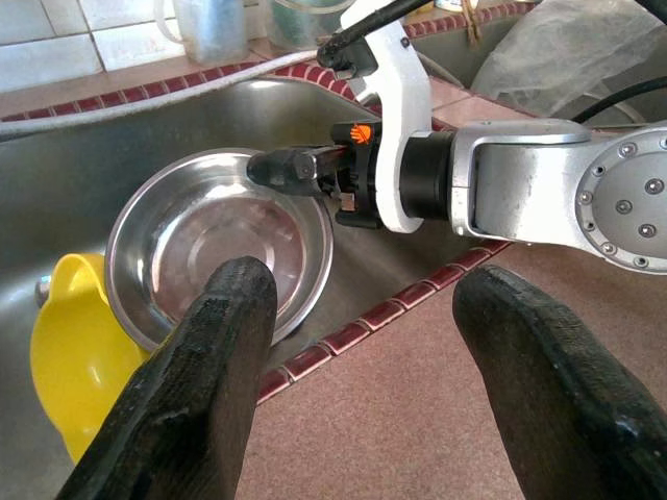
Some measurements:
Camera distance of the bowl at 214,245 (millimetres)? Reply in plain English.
The range from the camera to the bowl at 214,245 is 299 millimetres.
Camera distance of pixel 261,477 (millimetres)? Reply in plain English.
The range from the camera to pixel 261,477 is 135 millimetres.
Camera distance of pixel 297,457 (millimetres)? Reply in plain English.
The range from the camera to pixel 297,457 is 139 millimetres.
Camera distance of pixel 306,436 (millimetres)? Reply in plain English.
The range from the camera to pixel 306,436 is 144 millimetres.
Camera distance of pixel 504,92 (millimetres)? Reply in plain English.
The range from the camera to pixel 504,92 is 563 millimetres.
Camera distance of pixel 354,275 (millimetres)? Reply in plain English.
The range from the camera to pixel 354,275 is 415 millimetres.
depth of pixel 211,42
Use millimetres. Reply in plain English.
The camera sees pixel 211,42 at a depth of 411 millimetres.
